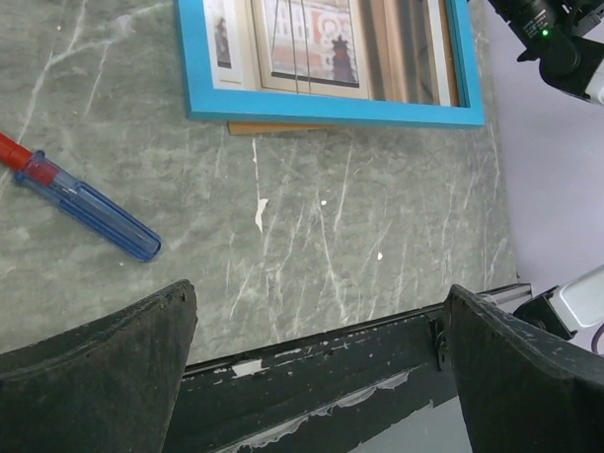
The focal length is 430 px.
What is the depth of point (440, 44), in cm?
49.5
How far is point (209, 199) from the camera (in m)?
0.36
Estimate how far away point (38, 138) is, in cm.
27.1
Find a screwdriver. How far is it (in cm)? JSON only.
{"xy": [78, 199], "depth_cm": 26.8}
